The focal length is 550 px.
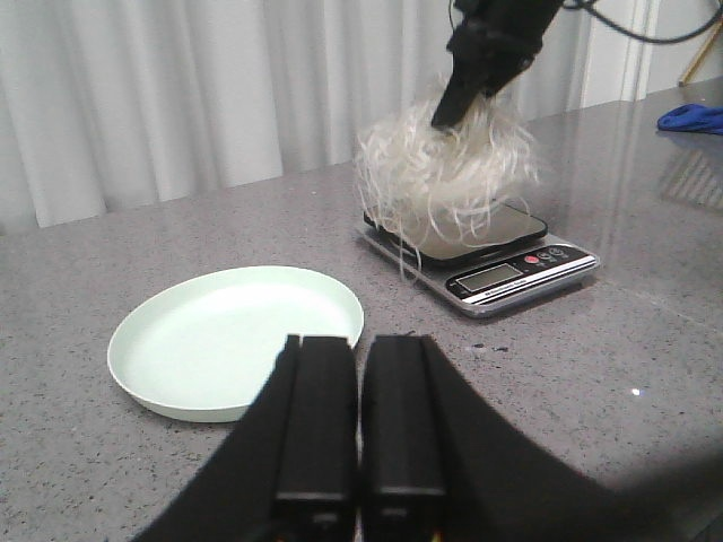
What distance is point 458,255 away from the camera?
47.2 cm

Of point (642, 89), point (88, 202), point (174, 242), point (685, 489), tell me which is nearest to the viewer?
point (685, 489)

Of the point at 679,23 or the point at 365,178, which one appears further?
the point at 679,23

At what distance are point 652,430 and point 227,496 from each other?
1.091 ft

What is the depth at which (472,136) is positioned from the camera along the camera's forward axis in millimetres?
456

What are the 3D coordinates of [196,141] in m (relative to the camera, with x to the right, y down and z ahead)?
(-0.233, -0.146, 0.776)

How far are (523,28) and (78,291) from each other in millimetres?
451

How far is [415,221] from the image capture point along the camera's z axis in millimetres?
479

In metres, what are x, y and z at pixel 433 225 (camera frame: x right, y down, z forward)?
(0.060, -0.017, 0.467)

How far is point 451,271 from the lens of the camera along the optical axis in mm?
475

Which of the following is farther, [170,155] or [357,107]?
[357,107]

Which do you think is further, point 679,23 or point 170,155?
point 679,23

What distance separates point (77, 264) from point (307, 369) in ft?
1.840

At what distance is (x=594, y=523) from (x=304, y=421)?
0.042 meters

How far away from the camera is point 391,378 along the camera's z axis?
0.099 m

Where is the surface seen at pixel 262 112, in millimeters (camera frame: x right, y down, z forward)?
(-140, -188, 780)

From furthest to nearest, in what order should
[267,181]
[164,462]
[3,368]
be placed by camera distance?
1. [267,181]
2. [3,368]
3. [164,462]

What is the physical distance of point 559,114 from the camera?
1062 millimetres

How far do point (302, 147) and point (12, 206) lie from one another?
0.392 meters

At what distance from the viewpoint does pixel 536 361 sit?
39.2cm

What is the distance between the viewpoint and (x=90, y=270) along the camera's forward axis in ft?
1.862

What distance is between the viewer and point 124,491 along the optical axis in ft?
1.011
